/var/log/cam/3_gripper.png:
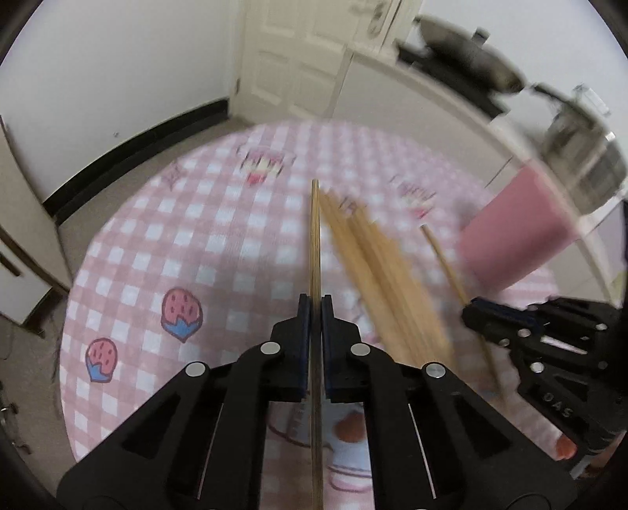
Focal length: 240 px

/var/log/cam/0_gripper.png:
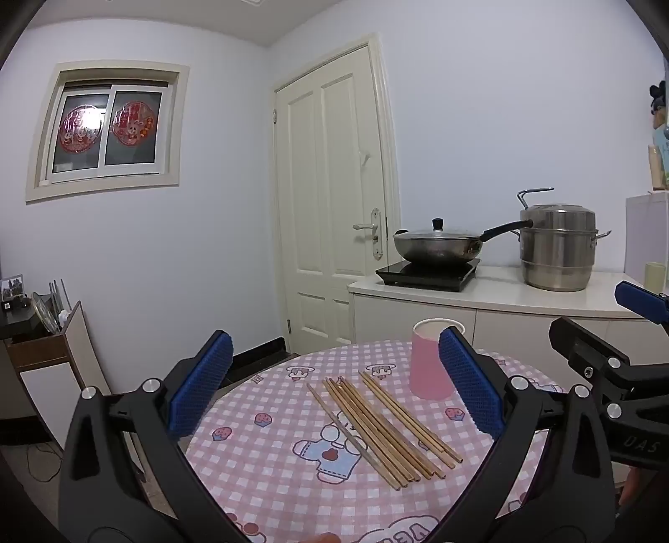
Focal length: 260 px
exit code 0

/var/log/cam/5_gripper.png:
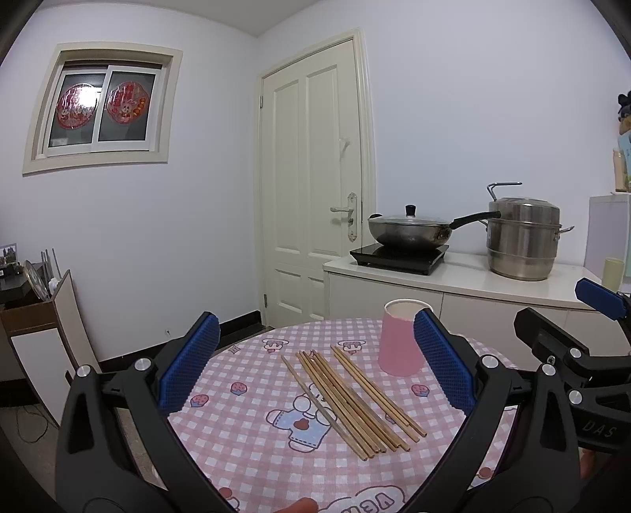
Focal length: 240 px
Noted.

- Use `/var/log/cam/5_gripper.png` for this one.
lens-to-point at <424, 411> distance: 25cm
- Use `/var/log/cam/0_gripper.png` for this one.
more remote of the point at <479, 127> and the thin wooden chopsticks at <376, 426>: The point at <479, 127>
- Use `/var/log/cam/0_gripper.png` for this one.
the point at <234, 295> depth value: 161cm
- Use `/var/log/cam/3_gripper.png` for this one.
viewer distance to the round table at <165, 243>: 14cm
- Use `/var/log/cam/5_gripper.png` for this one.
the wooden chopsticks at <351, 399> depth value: 29cm
